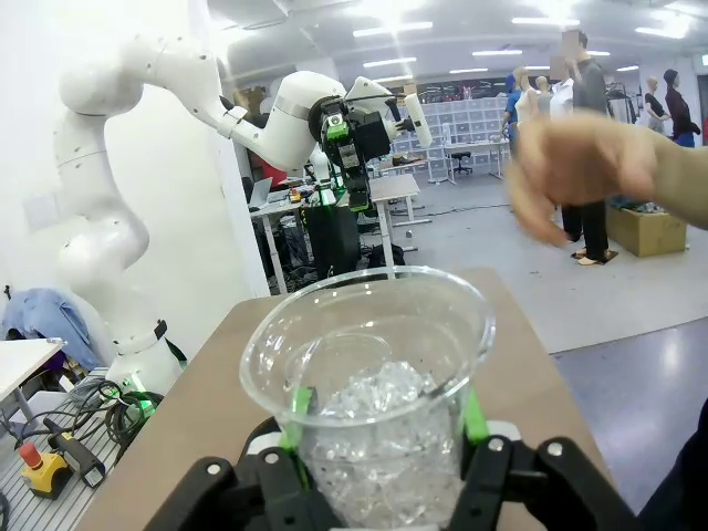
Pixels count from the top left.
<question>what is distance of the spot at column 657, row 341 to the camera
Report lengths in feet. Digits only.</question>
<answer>5.7</answer>
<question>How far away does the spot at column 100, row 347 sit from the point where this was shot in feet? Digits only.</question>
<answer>7.2</answer>
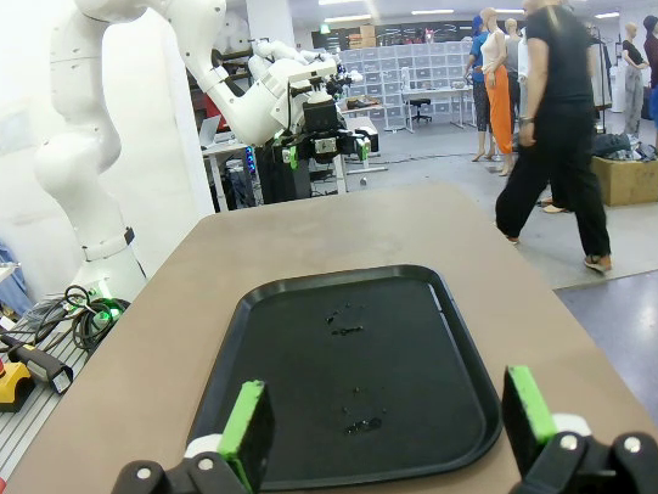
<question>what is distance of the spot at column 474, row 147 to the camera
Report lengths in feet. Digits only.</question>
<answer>17.2</answer>
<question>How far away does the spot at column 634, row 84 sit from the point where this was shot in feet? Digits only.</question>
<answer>14.3</answer>
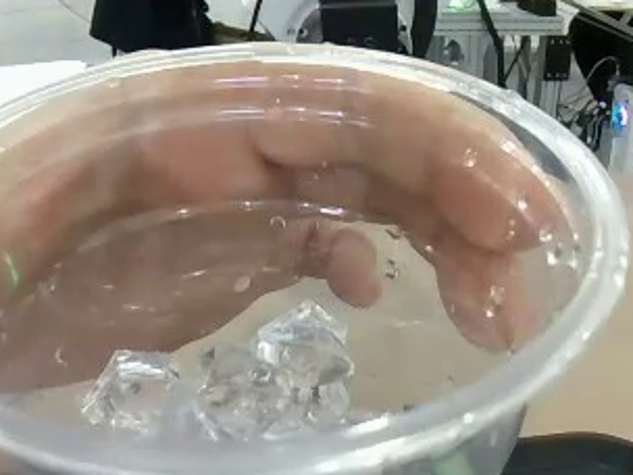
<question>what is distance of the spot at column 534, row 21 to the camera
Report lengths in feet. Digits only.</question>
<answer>7.4</answer>
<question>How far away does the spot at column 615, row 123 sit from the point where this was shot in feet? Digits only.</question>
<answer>8.5</answer>
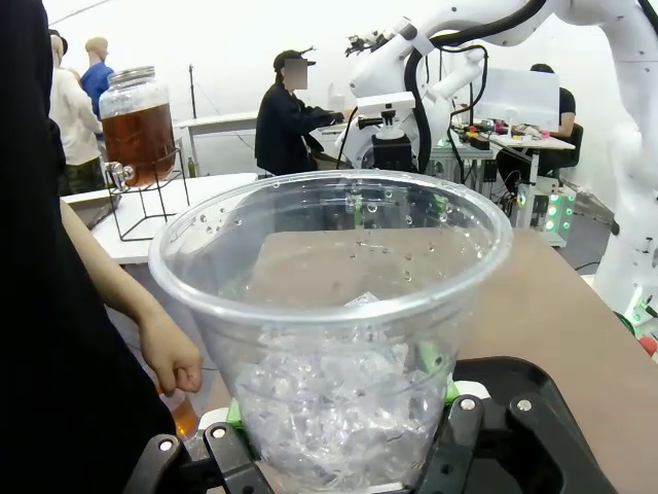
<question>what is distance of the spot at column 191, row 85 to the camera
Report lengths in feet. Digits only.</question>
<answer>11.0</answer>
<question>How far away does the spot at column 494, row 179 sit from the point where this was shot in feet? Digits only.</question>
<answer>7.4</answer>
